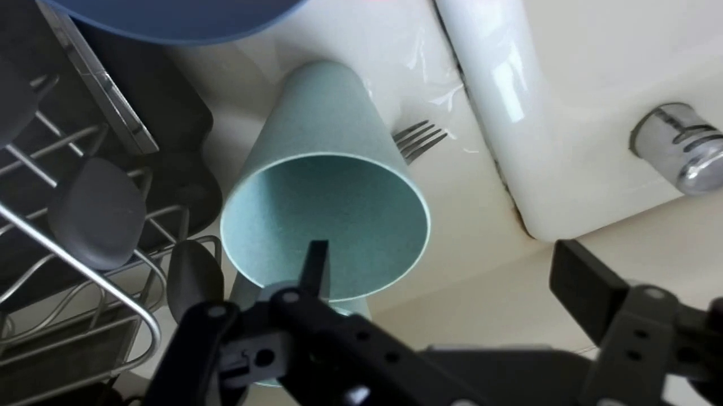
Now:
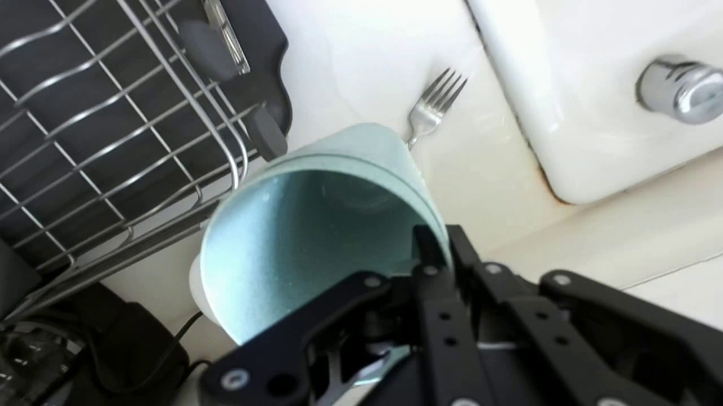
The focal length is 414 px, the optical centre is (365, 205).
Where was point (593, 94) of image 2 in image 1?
[585, 141]
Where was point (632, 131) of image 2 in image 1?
[619, 177]
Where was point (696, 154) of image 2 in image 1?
[675, 196]
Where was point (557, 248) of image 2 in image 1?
[527, 291]
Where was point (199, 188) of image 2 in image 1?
hidden
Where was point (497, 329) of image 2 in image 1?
on the gripper
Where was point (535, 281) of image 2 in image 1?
[505, 330]
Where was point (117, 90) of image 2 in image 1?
out of view
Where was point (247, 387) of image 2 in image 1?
on the gripper
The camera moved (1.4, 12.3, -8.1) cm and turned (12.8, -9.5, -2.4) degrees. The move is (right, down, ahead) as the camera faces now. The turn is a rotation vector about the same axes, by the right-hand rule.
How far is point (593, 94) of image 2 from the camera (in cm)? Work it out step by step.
Match in image 1: (585, 141)
Lens distortion: small
With the camera's turn undone = (585, 141) rotated by (-12.8, 9.5, 2.4) degrees = (681, 244)
Parallax in y = 244 − 94 = 150 px
Pixels from centre = 244 − 205 = 39 px
Depth = (focal length × move down − pixels from centre × move ahead) / parallax = (414 × 12.3 − 39 × (-8.1)) / 150 = (5092.2 − (-315.9)) / 150 = 5408.1 / 150 = 36.1 cm
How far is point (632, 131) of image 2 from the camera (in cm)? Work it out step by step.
Match in image 1: (619, 177)
Lens distortion: small
With the camera's turn undone = (619, 177) rotated by (-12.8, 9.5, 2.4) degrees = (729, 287)
Parallax in y = 287 − 131 = 156 px
Pixels from centre = 287 − 205 = 82 px
Depth = (focal length × move down − pixels from centre × move ahead) / parallax = (414 × 12.3 − 82 × (-8.1)) / 156 = (5092.2 − (-664.2)) / 156 = 5756.4 / 156 = 36.9 cm
